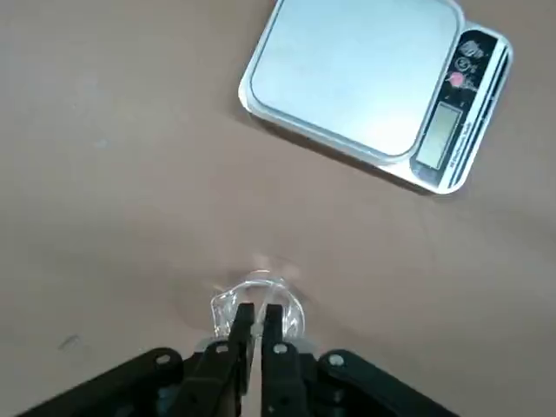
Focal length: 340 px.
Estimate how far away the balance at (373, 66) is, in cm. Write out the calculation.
True size ≈ 20.0 cm
Opposite edges: (268, 21), (491, 118)
Size in the image = √((491 - 268)² + (118 - 21)²) = 243 px
Distance from the camera = focal length · true size / size in the image = 340 · 20.0 / 243 = 28.0 cm
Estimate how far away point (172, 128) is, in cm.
29.4
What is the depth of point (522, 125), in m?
0.298
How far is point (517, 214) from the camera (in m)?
0.296
